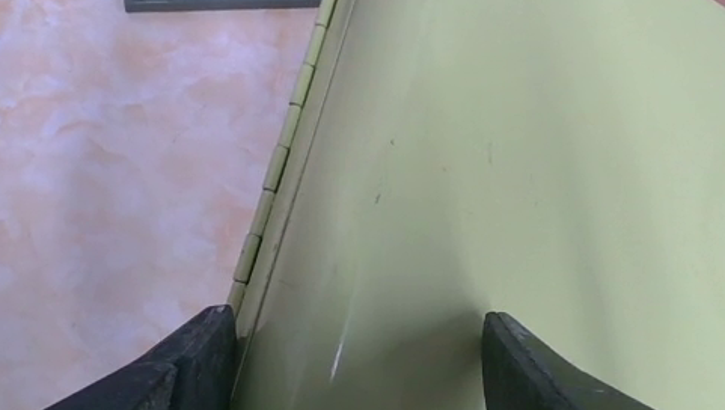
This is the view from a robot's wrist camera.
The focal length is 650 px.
Between the point at (253, 85) and the point at (413, 73), the one lying at greater depth is the point at (253, 85).
Between the point at (374, 152) and the point at (65, 77), the one lying at greater depth is the point at (65, 77).
The distance from the point at (253, 85) to the point at (374, 152) is 227 mm.
The 3D distance between the point at (65, 77) and the point at (463, 211) comes to 264 mm.
The actual distance between the point at (427, 371) and the point at (516, 148) is close to 59 mm.
The range from the camera to the point at (427, 371) is 145 mm.
